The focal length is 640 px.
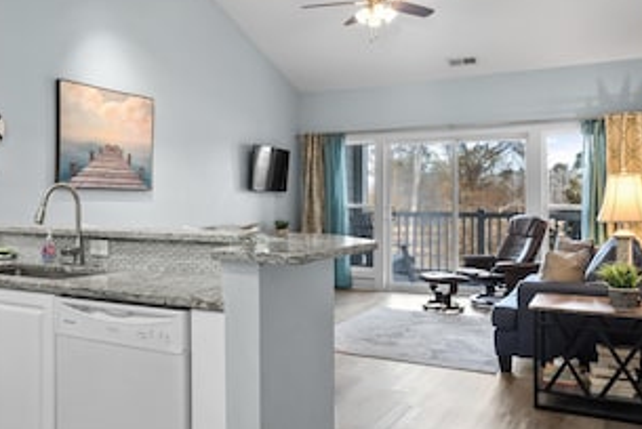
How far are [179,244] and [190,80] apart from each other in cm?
440

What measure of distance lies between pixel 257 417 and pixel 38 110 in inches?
149

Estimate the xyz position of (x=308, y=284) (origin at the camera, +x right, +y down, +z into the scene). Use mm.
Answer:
(-54, 229, 2103)

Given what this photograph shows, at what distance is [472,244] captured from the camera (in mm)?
8240

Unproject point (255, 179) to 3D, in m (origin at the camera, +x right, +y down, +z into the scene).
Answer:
(-0.83, -0.43, 7.70)

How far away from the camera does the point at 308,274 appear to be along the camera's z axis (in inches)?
82.8

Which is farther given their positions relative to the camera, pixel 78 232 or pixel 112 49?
pixel 112 49

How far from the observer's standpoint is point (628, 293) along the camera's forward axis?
3.73 meters

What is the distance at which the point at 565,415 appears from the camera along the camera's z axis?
377 centimetres

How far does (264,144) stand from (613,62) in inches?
157

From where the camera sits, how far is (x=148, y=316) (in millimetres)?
1946

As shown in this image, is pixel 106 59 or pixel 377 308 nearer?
pixel 106 59

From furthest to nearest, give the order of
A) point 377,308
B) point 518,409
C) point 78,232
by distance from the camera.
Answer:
point 377,308, point 518,409, point 78,232

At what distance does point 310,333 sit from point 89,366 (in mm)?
751

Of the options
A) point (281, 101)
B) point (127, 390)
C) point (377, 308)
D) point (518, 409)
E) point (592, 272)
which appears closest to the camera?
point (127, 390)

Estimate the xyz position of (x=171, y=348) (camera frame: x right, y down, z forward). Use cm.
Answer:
(-47, 41, 191)

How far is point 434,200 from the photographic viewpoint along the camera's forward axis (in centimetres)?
837

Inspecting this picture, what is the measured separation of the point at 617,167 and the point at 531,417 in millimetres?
4411

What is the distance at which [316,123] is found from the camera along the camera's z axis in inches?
350

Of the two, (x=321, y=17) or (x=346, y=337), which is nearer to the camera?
(x=346, y=337)

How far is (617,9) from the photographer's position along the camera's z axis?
6.53 meters

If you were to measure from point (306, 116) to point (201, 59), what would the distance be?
2.53m

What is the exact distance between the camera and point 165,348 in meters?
1.92
